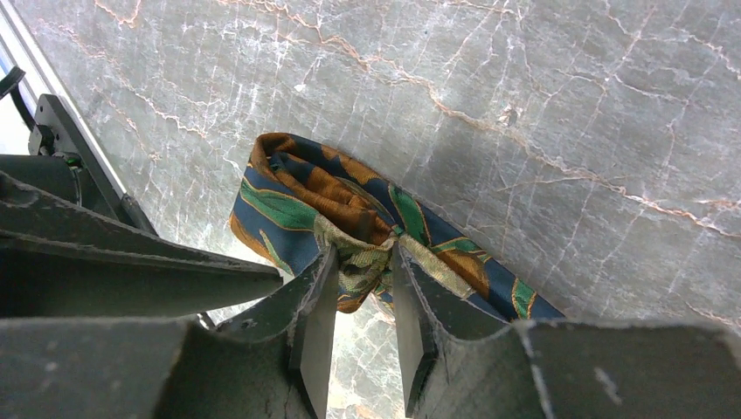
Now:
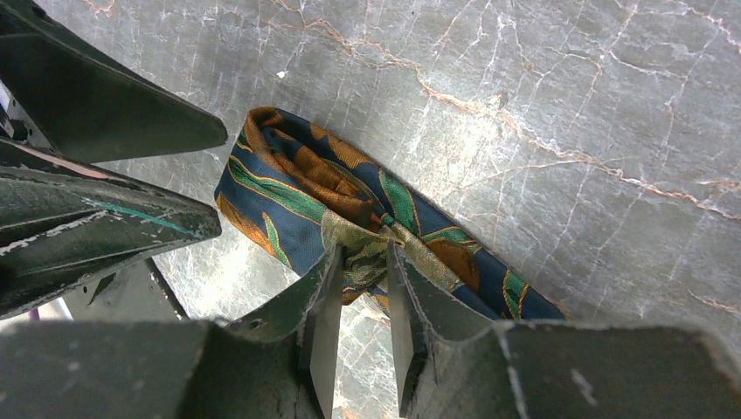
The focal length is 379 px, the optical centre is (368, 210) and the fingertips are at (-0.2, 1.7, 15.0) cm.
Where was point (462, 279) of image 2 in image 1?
[473, 287]
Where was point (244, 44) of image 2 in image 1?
[263, 58]
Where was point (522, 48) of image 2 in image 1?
[530, 69]
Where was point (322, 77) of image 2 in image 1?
[338, 91]
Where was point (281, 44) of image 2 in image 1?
[299, 59]
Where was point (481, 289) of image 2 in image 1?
[491, 296]
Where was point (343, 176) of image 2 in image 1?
[356, 192]
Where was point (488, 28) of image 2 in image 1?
[498, 49]
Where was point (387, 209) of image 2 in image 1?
[397, 221]
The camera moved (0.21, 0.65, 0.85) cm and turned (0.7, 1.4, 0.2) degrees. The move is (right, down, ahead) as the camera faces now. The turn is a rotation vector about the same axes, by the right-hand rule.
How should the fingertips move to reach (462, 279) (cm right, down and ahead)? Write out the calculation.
In image 1: (473, 287)
Lens distortion: small
With the camera's turn undone = (473, 287) rotated by (-0.7, -1.4, -0.2) degrees = (464, 291)
Shift in y = 291 - 279 = 12 px
Pixels from centre = 291 - 210 = 81 px
Depth = (focal length * move down - pixels from centre * move ahead) / shift = (379 * 0.65 - 81 * 0.85) / 12 = (246.35 - 68.85) / 12 = 177.5 / 12 = 14.8 cm
Right of the camera = (x - centre x) * depth / focal length = (462 - 368) * 14.8 / 379 = 3.7 cm
Down from the camera = (y - centre y) * depth / focal length = (279 - 210) * 14.8 / 379 = 2.7 cm
Offset = (right, down, depth) - fingertips = (3.7, 2.7, 14.8) - (-0.2, 1.7, 15.0) = (3.9, 1.0, -0.2) cm
Between the fingers? maybe
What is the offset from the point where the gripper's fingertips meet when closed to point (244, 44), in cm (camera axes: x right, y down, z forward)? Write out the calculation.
In image 1: (263, 58)
Lens distortion: small
With the camera's turn undone = (263, 58) rotated by (-0.7, -1.4, -0.2) degrees = (253, 63)
Shift in y = 63 - 44 = 19 px
Pixels from centre = 63 - 210 = -147 px
Depth = (focal length * move down - pixels from centre * move ahead) / shift = (379 * 0.65 - (-147) * 0.85) / 19 = (246.35 - (-124.95)) / 19 = 371.3 / 19 = 19.5 cm
Right of the camera = (x - centre x) * depth / focal length = (244 - 368) * 19.5 / 379 = -6.4 cm
Down from the camera = (y - centre y) * depth / focal length = (44 - 210) * 19.5 / 379 = -8.5 cm
Offset = (right, down, depth) - fingertips = (-6.4, -8.5, 19.5) - (-0.2, 1.7, 15.0) = (-6.2, -10.2, 4.5) cm
Between the fingers? no
